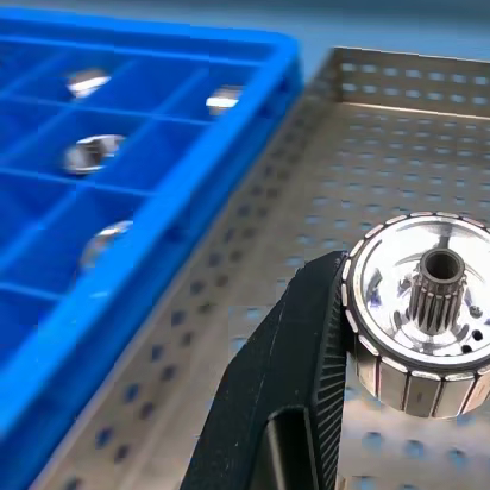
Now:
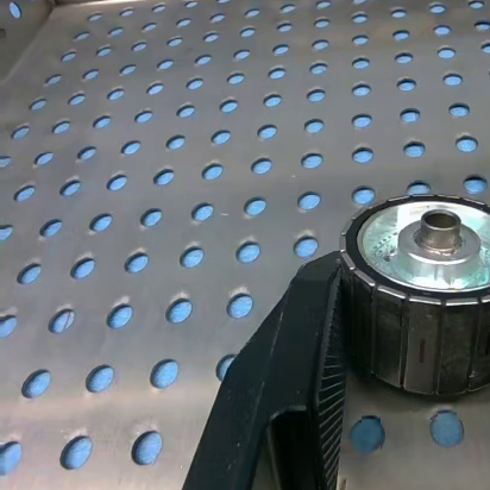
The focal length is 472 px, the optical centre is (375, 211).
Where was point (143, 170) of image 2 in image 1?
hidden
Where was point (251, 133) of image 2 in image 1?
hidden
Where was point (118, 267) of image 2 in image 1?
hidden
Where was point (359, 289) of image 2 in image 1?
on the gripper
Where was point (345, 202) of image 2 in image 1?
out of view
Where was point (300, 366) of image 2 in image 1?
on the gripper
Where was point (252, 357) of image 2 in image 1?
on the gripper
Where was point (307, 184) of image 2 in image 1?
hidden
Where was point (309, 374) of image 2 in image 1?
on the gripper
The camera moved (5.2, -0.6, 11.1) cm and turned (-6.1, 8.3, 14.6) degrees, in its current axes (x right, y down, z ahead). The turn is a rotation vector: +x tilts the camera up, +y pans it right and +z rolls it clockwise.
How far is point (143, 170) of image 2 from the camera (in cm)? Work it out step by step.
Match in image 1: hidden, so can't triangulate
Estimated depth ≈ 16.0 cm
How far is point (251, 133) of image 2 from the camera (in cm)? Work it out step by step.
Match in image 1: hidden, so can't triangulate
Estimated depth ≈ 16.7 cm
